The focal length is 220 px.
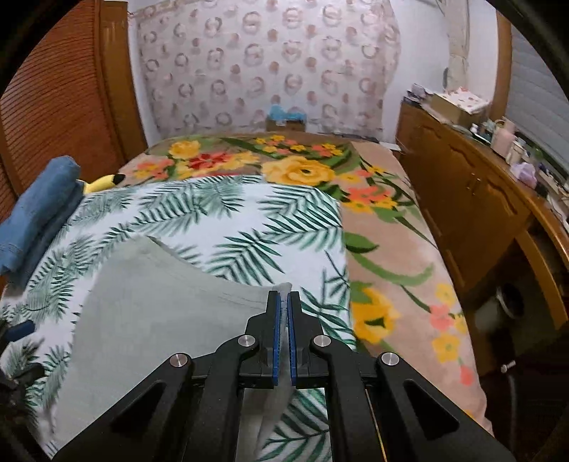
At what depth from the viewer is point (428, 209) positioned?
4.488 feet

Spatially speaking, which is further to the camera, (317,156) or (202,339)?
(317,156)

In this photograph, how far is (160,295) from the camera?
146 millimetres

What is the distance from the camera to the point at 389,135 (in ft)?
5.843

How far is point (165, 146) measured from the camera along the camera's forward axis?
1051mm

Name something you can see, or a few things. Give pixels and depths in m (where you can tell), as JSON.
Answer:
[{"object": "cluttered wooden sideboard", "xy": [473, 199]}, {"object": "yellow plush toy", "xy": [101, 181], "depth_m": 0.628}, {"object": "floral blanket", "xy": [387, 262], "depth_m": 0.519}]

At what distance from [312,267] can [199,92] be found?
2.193 metres

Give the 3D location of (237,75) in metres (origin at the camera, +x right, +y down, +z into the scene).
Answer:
(-0.361, -1.500, 1.537)

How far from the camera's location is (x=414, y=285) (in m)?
0.469

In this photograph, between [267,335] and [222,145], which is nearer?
[267,335]

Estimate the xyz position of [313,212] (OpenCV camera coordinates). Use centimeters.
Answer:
(3.3, -3.4, 21.5)

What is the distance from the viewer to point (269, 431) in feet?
0.301

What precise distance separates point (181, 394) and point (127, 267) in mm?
145

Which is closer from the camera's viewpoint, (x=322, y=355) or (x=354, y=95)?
(x=322, y=355)

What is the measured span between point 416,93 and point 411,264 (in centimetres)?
178.3

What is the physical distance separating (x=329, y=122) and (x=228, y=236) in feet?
6.561

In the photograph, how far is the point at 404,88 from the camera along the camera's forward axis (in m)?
1.431

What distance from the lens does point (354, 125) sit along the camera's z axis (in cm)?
176.1
